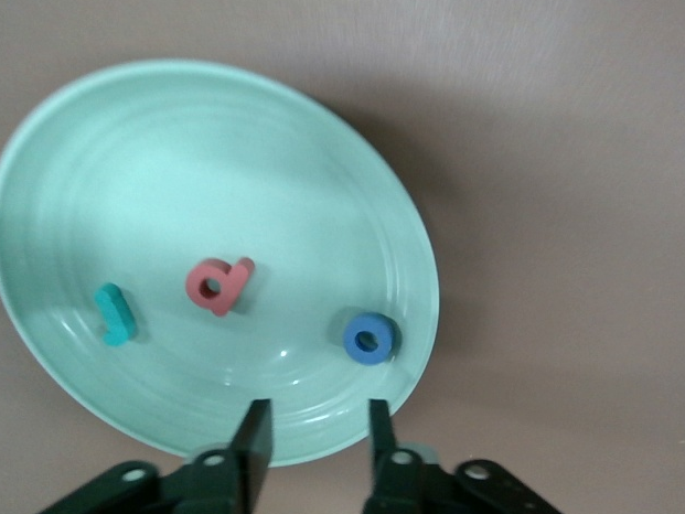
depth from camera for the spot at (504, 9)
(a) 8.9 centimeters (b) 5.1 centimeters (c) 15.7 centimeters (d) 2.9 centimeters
(c)
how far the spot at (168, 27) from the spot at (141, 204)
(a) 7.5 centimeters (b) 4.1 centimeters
(a)
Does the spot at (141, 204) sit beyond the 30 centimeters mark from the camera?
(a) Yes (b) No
(b)
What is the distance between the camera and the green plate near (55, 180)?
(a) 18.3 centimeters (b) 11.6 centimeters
(a)
